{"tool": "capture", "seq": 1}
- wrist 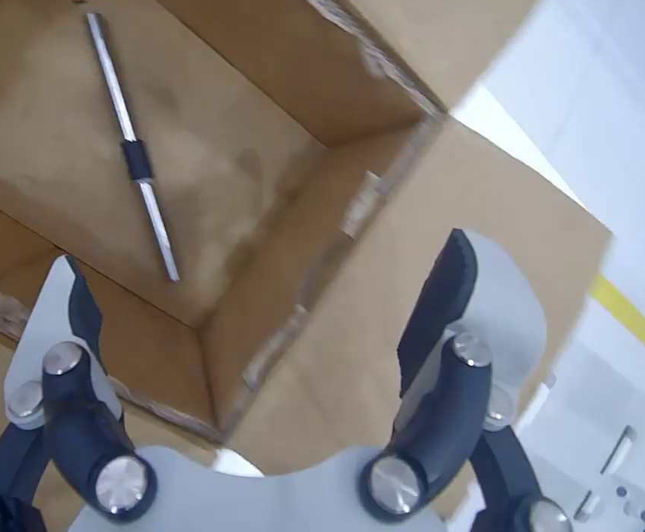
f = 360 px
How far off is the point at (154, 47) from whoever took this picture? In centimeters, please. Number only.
27.3
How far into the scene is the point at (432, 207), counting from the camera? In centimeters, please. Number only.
22.5
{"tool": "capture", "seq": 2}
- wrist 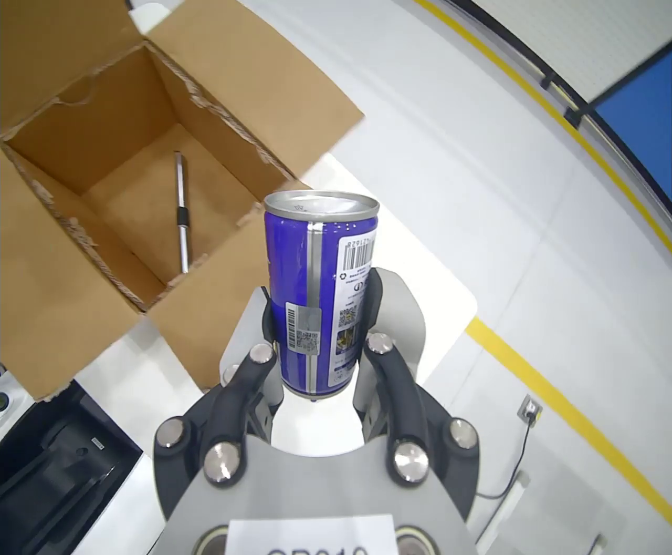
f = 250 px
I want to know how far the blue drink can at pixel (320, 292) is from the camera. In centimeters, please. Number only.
9.2
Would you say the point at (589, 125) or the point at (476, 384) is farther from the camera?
point at (589, 125)
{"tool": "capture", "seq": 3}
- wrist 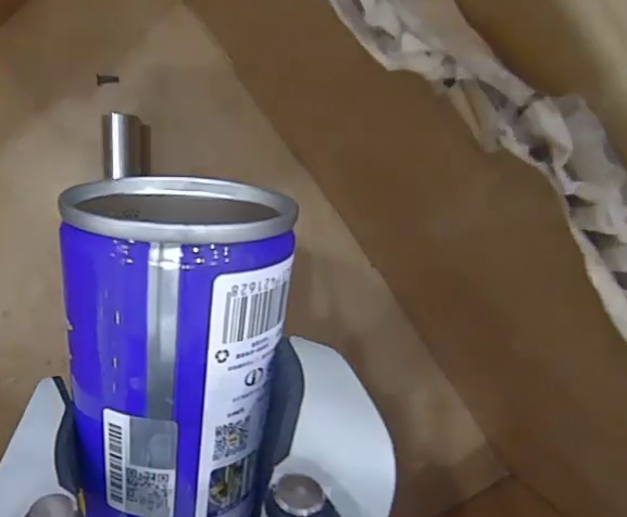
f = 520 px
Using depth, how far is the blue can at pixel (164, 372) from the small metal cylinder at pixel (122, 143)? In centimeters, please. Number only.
14.6
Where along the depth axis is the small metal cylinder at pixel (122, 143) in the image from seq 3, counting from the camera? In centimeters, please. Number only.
20.6
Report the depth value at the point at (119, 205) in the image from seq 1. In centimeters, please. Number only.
28.8
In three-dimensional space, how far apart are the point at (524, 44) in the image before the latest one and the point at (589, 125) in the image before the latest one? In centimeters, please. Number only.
71.5
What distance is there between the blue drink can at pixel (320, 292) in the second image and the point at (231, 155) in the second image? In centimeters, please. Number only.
39.2
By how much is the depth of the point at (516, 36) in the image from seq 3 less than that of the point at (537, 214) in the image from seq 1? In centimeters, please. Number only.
15.4
